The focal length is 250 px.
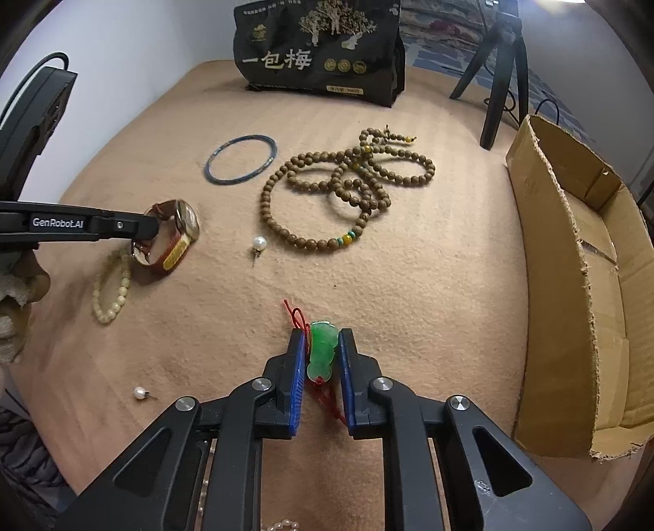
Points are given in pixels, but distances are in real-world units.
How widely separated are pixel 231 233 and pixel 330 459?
0.155 m

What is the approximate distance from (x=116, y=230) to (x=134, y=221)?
0.056 ft

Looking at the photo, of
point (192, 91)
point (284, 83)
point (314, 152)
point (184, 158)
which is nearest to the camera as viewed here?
point (314, 152)

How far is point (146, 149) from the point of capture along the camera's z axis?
0.834 feet

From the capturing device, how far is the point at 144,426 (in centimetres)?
11.0

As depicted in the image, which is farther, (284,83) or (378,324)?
(284,83)

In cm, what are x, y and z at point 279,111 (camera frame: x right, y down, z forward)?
(-4.9, -18.8, 25.0)

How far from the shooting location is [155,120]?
30.0 cm

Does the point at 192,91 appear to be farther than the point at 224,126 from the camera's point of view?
Yes

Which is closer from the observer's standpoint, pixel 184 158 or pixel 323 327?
pixel 323 327

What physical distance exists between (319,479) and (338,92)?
36.1cm

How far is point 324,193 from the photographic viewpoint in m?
0.178

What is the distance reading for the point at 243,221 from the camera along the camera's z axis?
173mm

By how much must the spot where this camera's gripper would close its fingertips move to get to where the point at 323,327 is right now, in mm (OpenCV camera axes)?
(0, -9, -5)

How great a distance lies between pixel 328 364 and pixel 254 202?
0.422 ft

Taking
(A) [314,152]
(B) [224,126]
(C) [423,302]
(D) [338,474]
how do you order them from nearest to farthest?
(D) [338,474] → (C) [423,302] → (A) [314,152] → (B) [224,126]

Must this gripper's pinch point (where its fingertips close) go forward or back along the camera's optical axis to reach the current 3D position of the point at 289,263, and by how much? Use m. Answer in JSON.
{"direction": "forward", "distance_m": 0.024}

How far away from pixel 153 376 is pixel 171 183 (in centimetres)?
18.0

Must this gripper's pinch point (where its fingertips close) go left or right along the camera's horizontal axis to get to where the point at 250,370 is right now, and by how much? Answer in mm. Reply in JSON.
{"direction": "left", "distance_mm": 40}

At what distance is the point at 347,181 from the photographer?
17.8cm

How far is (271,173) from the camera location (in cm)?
19.6

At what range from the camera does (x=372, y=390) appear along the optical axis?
2.97 inches

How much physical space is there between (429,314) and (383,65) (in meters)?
0.259

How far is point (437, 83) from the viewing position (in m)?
0.289

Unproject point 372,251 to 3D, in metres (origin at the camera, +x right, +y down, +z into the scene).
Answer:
(0.031, -0.012, 0.152)

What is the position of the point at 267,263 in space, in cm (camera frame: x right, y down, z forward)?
(-3.4, -0.5, 15.4)

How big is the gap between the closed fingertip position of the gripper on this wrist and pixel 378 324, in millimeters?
31
